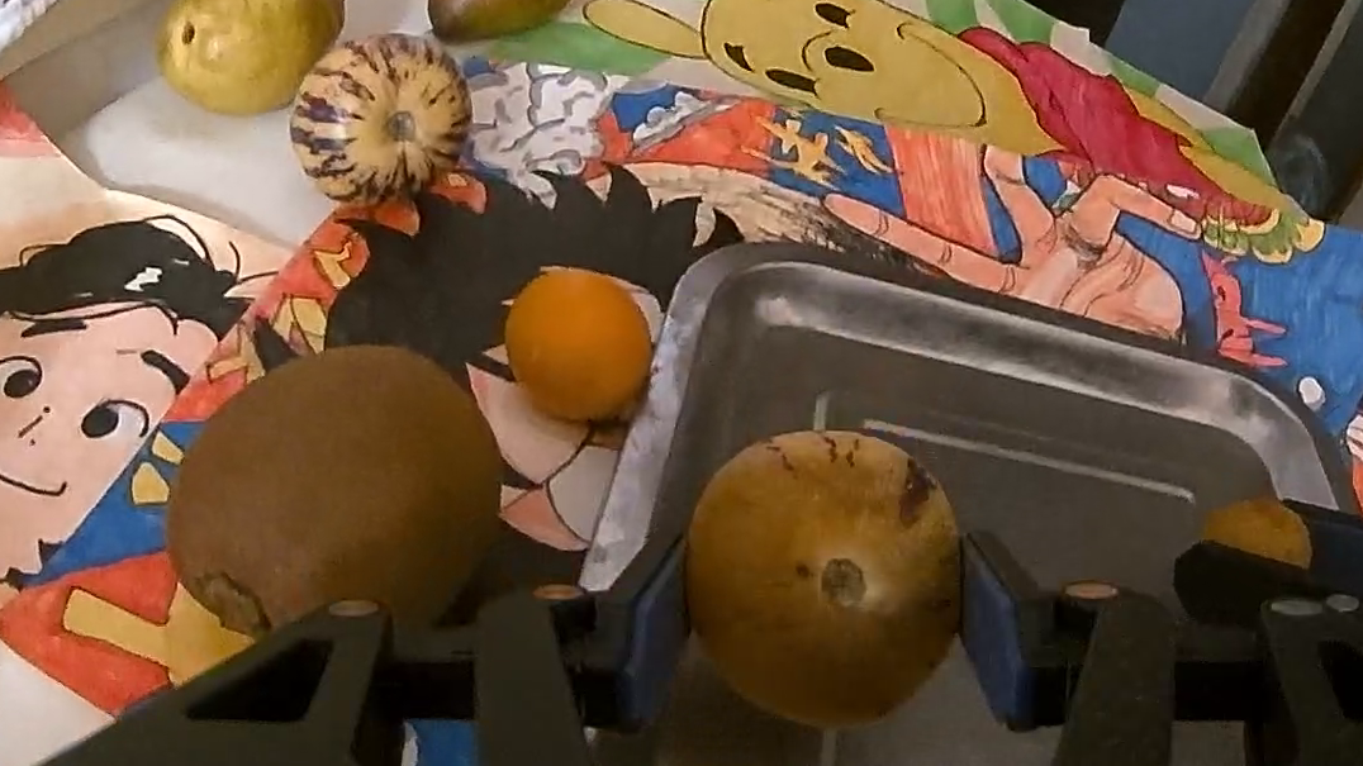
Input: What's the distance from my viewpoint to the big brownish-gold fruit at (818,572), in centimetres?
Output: 12.7 cm
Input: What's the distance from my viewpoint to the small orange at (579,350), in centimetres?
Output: 20.4 cm
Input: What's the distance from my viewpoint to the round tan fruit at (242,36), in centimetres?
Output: 23.6 cm
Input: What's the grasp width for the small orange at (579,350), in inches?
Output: 1.3 in
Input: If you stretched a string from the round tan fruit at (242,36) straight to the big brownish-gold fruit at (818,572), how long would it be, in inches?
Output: 9.4 in
